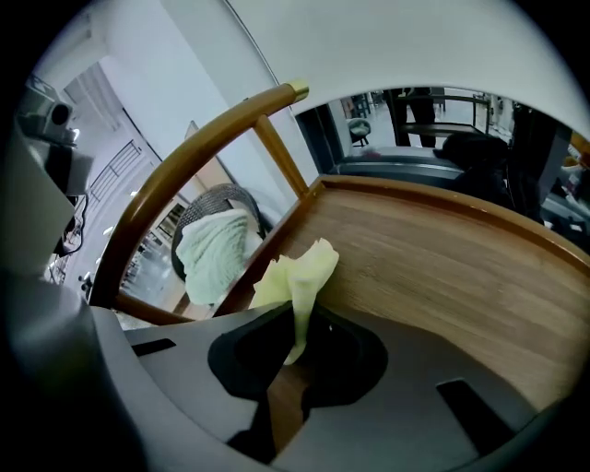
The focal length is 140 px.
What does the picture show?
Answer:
A gripper holds a piece of soft yellow material over a wooden surface with a raised rim, with a basket holding a pale green cloth nearby.
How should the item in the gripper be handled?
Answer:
Grip it gently and lift it slowly so that it doesn't slip or tear.
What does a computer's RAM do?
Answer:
Temporarily stores data in use
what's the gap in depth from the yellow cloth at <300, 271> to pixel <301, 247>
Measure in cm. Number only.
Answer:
3.0
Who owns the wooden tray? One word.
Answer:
Unknown
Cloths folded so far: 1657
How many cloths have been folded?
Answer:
1657 cloths
